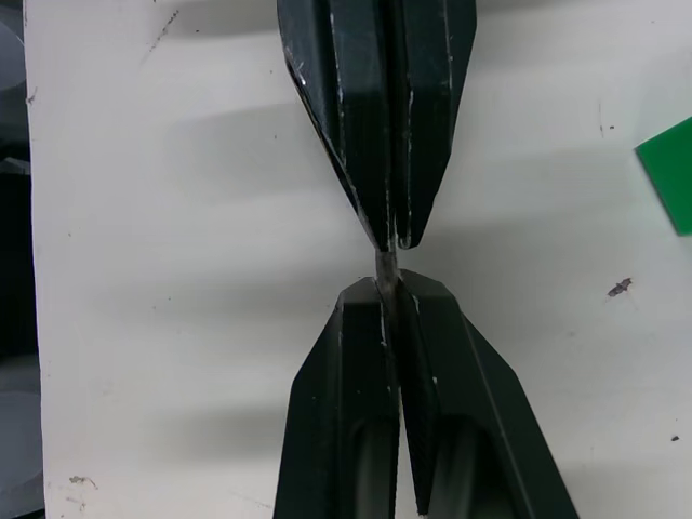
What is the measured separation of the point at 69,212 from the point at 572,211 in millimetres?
145

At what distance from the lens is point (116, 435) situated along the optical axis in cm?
11.6

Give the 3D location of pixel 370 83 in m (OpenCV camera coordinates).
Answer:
(0.004, -0.027, 0.067)

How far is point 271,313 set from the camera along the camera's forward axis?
4.63 inches

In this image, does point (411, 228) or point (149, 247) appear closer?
point (411, 228)

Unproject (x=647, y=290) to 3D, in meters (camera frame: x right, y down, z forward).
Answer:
(0.084, 0.010, 0.117)

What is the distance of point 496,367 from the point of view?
0.221ft

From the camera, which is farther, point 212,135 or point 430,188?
point 212,135

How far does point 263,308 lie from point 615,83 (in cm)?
12.1

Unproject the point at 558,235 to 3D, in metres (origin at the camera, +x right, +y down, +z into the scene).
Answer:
(0.060, -0.006, 0.119)

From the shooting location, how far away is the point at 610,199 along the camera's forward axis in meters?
0.120

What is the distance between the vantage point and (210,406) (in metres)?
0.116

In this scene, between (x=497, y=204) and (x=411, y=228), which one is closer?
(x=411, y=228)

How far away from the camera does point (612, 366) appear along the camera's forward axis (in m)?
0.115

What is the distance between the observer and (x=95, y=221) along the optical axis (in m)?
0.122

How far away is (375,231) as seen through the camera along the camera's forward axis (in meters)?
0.077

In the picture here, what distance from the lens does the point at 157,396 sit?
0.116 m

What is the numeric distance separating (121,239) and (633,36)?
0.162 metres

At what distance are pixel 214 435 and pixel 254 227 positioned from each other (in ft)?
0.191

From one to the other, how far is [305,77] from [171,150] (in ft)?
0.232
